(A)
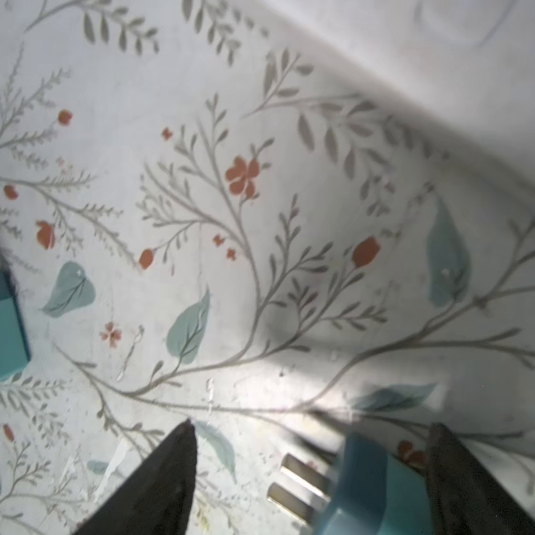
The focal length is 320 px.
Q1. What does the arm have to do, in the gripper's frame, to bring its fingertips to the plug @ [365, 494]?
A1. Right: 1.6 centimetres / down: 0.8 centimetres / back: 1.0 centimetres

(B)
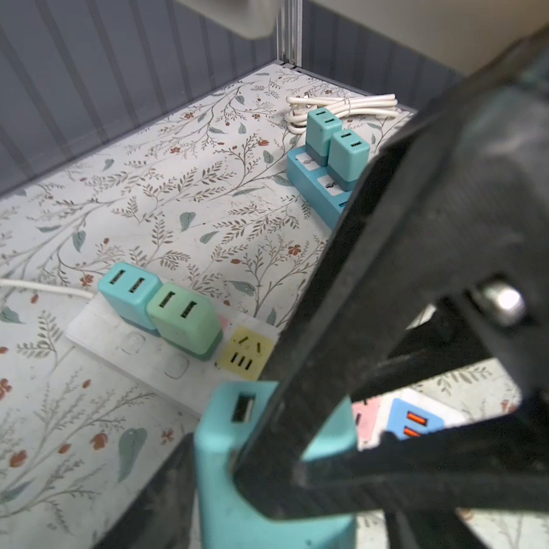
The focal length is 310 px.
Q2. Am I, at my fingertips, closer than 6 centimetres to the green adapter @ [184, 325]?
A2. No

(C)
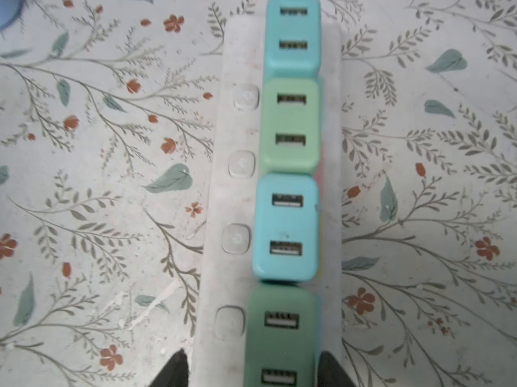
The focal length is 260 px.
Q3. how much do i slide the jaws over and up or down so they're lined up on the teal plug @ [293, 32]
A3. Right: 2.0 centimetres / up: 10.5 centimetres

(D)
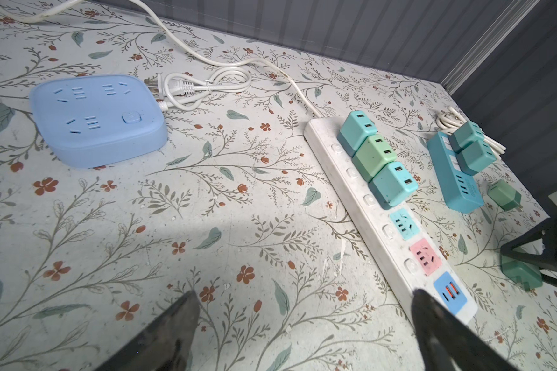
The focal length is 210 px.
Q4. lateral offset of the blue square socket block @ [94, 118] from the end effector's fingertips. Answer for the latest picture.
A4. Left: 20.7 centimetres

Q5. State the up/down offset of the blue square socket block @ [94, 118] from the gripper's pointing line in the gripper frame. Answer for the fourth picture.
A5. Up: 4.3 centimetres

